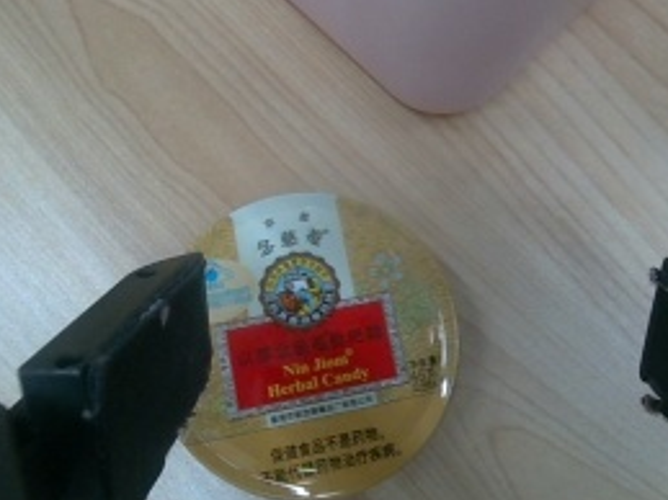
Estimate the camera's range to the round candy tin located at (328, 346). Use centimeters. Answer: Looks like 12.6 centimeters.
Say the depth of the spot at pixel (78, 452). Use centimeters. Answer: Estimated at 6.7 centimeters.
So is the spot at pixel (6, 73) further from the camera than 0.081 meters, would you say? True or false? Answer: True
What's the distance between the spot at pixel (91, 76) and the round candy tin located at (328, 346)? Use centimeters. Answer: It's about 10.7 centimeters.
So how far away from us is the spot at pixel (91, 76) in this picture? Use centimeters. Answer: Depth: 16.6 centimeters.
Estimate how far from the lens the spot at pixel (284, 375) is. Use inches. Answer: Estimated at 4.9 inches.
